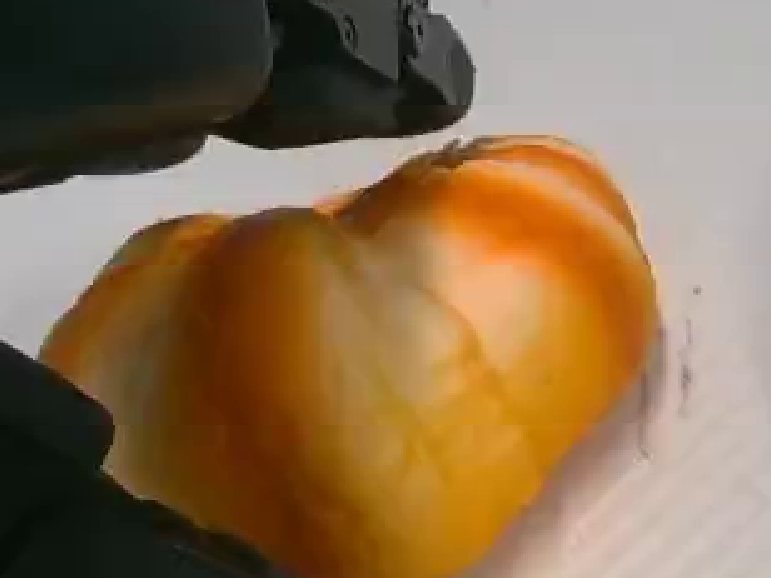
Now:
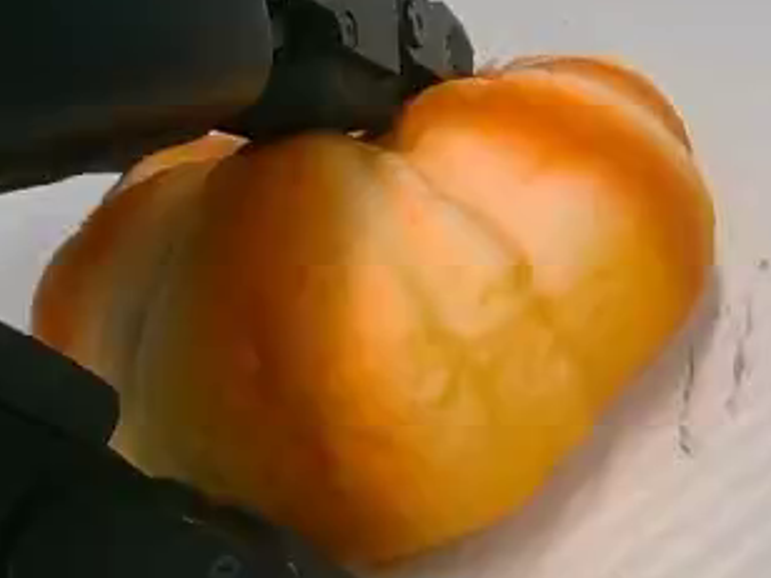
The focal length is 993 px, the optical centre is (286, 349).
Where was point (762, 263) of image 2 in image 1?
[688, 327]
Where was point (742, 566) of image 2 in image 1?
out of view
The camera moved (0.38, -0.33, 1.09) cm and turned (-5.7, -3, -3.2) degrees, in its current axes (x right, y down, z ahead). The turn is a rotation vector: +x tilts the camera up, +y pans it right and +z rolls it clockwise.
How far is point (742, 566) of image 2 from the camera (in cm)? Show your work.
Same point in image 1: out of view, so can't triangulate
Depth by eye ~ 13.3 cm
